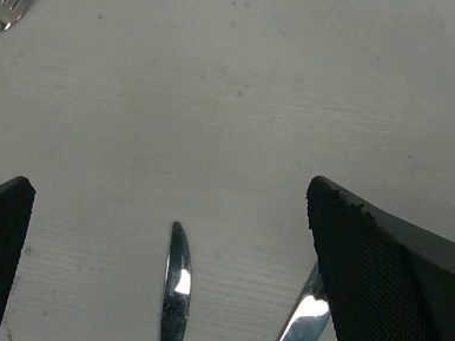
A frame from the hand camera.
> The knife at <177, 290> doesn't move. Which way, right or left, does the fork at <5, 2> need to travel in the image to reach it?
right
> Suppose the gripper extends 0.02 meters forward. Do the fingertips end up beyond the point level with the knife at <177, 290>? True or false?
False.
> The fork at <5, 2> is the goal: which vertical direction on screen gets the knife at <177, 290> there?
up
